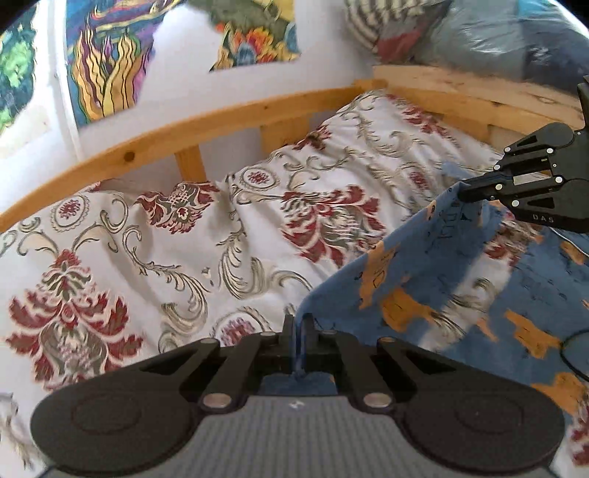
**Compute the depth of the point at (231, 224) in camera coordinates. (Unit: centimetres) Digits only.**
40.6

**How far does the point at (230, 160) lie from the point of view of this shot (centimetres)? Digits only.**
53.1

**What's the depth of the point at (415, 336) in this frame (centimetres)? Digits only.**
25.6

